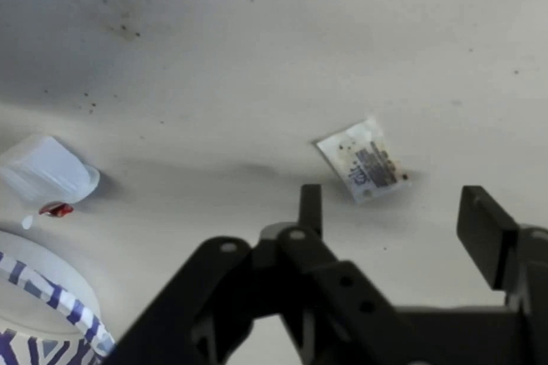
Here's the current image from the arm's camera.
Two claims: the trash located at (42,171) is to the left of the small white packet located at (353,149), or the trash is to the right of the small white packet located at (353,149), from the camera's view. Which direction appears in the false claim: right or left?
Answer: Right.
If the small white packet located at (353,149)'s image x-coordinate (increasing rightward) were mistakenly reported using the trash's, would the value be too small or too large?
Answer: Too small.
